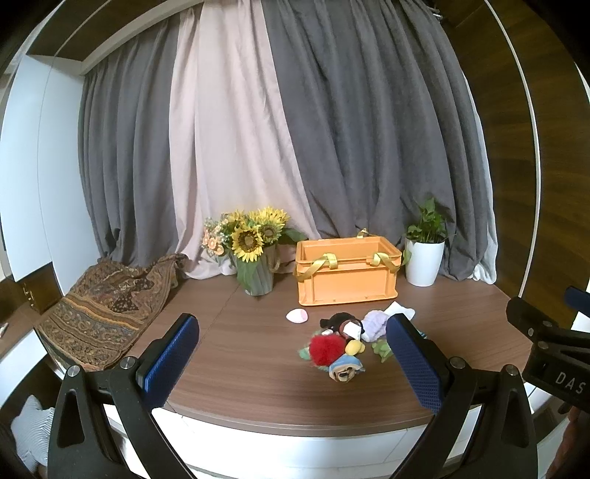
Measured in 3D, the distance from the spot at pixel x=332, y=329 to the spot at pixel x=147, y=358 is 43.5 cm.
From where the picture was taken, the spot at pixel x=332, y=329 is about 45.9 cm away.
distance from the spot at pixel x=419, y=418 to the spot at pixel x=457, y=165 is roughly 69.6 cm
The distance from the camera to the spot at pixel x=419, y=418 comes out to 26.1 cm.
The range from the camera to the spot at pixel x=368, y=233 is 79.2 cm.
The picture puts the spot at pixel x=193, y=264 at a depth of 87.2 cm.
